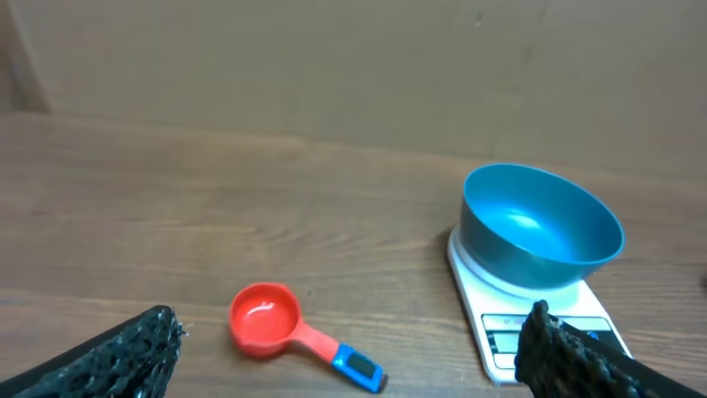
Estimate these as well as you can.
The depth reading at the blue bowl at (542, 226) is 45.0 cm.
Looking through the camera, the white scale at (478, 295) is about 38.1 cm away.
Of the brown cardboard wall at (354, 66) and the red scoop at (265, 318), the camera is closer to the red scoop.
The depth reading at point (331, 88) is 60.7 cm.
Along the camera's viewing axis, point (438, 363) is 33.9 cm out.
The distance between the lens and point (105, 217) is 44.0 cm.
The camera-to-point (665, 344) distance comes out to 38.6 cm.
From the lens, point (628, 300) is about 43.1 cm away.
